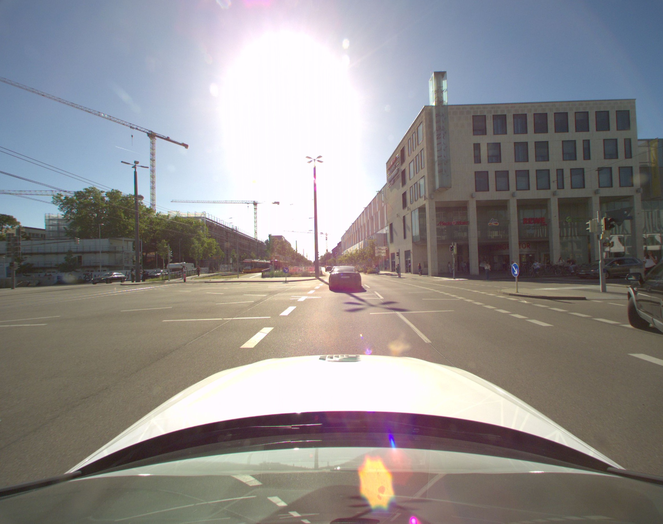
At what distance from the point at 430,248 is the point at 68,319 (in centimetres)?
3016

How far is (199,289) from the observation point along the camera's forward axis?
16813 mm

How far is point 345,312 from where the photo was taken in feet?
25.3

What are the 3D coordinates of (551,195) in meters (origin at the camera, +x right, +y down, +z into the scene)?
(26.60, -7.96, 30.64)

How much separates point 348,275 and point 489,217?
29.1 metres

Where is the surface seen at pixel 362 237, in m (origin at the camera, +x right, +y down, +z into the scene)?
(8.23, -6.99, 77.10)

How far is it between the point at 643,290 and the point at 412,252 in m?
32.1

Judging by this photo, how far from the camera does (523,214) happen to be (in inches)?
1334

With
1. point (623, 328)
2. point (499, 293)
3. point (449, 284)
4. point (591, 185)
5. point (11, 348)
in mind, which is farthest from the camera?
point (591, 185)

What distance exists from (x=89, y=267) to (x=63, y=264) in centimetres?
436

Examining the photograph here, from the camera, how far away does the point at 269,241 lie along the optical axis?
36.0 m

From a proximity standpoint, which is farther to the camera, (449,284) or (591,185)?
(591,185)

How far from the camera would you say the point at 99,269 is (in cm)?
4376

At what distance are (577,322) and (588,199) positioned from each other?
38.9 meters

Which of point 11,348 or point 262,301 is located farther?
point 262,301

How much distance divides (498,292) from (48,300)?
2236 cm

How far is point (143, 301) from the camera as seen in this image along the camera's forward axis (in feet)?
36.9

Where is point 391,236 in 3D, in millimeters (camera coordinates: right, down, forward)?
(10574, -4438, 47129)

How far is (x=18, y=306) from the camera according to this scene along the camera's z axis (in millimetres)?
10550

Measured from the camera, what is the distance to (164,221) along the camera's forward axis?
237ft

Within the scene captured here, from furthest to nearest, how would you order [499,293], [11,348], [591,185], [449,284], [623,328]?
[591,185] > [449,284] > [499,293] > [623,328] > [11,348]

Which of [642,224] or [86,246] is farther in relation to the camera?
[86,246]

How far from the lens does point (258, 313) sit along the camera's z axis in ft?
25.9
